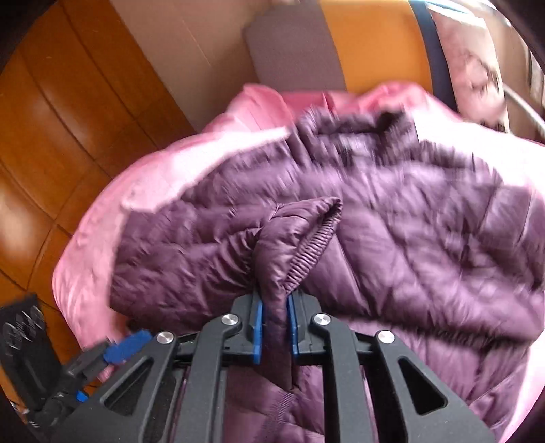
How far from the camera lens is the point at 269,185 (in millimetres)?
223

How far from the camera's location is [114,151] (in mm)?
945

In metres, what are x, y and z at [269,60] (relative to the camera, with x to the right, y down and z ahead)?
(-0.013, -0.757, 0.727)

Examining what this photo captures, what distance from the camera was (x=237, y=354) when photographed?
64mm

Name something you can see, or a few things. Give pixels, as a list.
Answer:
- wooden wall [51, 143]

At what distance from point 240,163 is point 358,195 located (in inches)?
6.72

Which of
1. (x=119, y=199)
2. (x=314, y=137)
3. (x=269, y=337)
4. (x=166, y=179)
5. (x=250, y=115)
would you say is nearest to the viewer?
(x=269, y=337)

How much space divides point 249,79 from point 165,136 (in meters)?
0.73

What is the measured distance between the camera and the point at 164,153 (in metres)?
0.58

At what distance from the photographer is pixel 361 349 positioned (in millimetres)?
64

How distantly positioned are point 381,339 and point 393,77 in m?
0.97

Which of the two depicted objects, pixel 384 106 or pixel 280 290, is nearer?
pixel 280 290

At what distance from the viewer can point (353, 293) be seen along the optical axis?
137mm

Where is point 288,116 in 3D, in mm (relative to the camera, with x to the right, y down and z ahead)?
(70, -489, 821)

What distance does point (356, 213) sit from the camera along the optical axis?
0.16 m

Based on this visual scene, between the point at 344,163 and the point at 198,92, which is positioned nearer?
the point at 344,163

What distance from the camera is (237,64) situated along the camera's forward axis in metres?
0.99

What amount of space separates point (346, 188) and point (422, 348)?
149 millimetres
